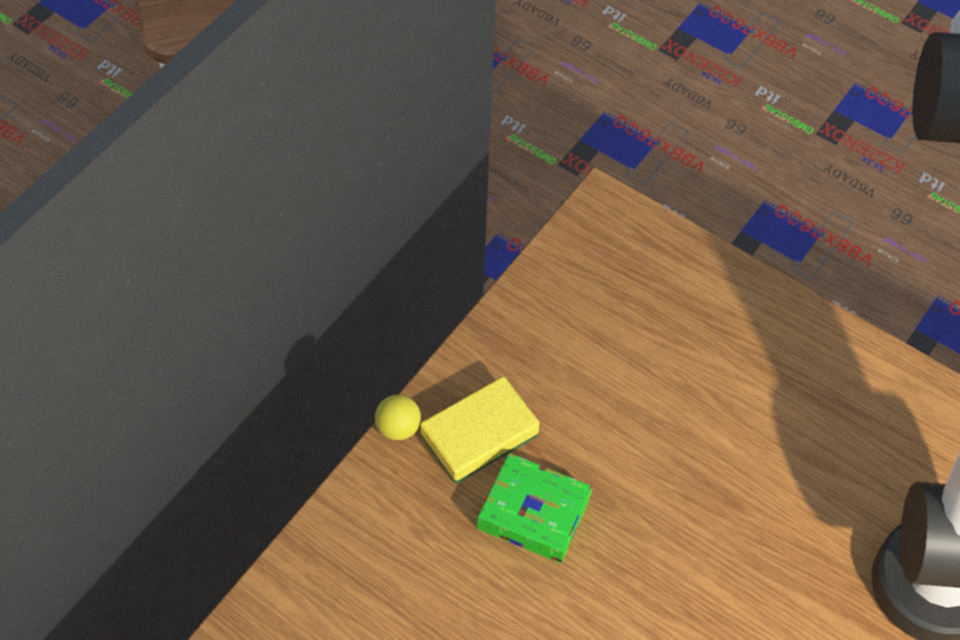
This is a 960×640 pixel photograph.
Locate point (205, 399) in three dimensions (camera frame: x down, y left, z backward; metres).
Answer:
(0.076, 0.263, -1.446)

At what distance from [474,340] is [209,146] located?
391 millimetres

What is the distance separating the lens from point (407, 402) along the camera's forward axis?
141.1 cm

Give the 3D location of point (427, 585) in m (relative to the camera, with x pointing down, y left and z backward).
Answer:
(0.239, 0.047, -1.358)

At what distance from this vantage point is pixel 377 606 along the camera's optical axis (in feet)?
4.42

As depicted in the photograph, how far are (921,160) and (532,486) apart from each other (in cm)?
128.2

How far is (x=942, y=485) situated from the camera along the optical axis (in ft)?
4.17

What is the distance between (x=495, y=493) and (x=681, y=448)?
0.627ft

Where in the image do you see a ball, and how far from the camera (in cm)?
(397, 417), 140.2 cm

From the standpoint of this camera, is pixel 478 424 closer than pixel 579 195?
Yes

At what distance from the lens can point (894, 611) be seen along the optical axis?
132.9cm

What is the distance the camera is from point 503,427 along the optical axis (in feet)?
4.64

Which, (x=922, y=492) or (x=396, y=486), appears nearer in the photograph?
(x=922, y=492)

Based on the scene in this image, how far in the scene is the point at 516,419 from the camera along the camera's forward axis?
1.42 m

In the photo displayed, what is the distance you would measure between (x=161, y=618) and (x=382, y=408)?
0.42 m

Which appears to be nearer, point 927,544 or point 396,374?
point 927,544

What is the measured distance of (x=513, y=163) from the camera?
2385mm

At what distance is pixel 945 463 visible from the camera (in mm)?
1434
